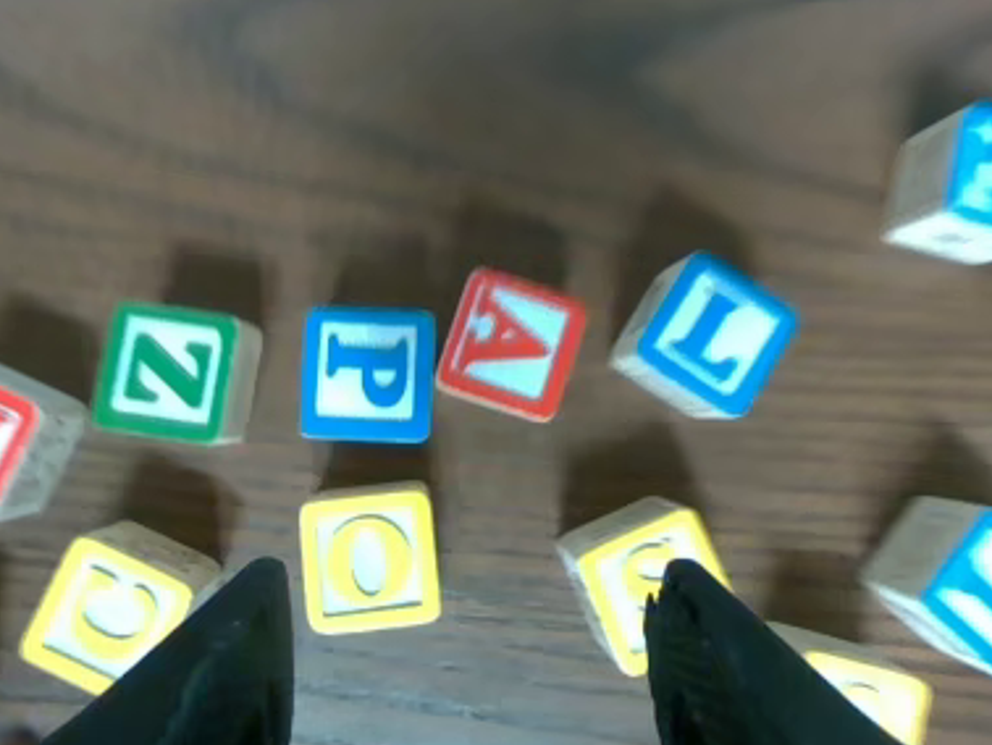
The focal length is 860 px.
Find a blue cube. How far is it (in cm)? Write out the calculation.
Location: (368, 347)
Endpoints: (368, 308), (368, 442)
Span in the image = 442 - 308 = 134 px
Real span ≈ 3.1 cm
Distance from the camera = focal length · real span / span in the image = 860 · 3.1 / 134 = 19.9 cm
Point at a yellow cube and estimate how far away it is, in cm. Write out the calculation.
Location: (368, 528)
Endpoints: (360, 489), (376, 628)
Span in the image = √((376 - 360)² + (628 - 489)²) = 140 px
Real span ≈ 3.1 cm
Distance from the camera = focal length · real span / span in the image = 860 · 3.1 / 140 = 19.0 cm
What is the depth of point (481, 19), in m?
0.244
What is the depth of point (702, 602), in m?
0.080
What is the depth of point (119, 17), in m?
0.239
